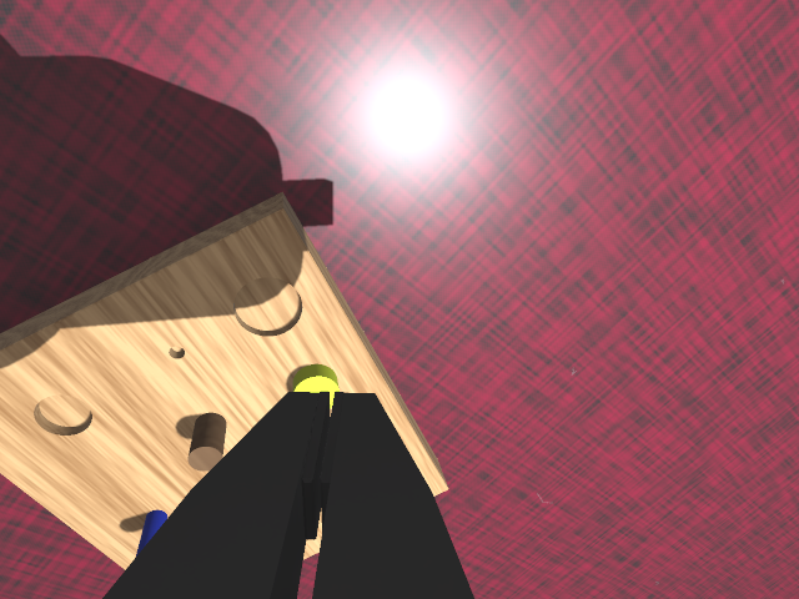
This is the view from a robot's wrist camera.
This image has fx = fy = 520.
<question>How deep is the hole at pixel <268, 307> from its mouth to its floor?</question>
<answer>4mm.</answer>
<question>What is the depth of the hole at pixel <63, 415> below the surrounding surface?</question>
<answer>4mm.</answer>
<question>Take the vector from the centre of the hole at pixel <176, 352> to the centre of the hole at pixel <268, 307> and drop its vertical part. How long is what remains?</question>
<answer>32mm.</answer>
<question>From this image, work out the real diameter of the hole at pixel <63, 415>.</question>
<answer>16mm.</answer>
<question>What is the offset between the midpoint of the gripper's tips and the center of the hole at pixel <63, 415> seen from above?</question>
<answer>91mm.</answer>
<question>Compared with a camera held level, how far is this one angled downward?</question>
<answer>60°.</answer>
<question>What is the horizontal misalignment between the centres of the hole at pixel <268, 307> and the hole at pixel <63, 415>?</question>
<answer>75mm.</answer>
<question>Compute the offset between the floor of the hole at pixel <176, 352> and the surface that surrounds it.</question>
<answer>4mm.</answer>
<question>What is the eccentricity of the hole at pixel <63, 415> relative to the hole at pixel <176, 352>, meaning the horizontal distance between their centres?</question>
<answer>42mm.</answer>
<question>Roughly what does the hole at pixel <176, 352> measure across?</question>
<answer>5mm.</answer>
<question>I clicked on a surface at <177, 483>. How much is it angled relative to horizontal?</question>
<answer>0°.</answer>
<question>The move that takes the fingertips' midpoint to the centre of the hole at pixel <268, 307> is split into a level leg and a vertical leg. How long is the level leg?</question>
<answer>17mm.</answer>
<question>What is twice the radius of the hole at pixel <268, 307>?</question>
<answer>21mm.</answer>
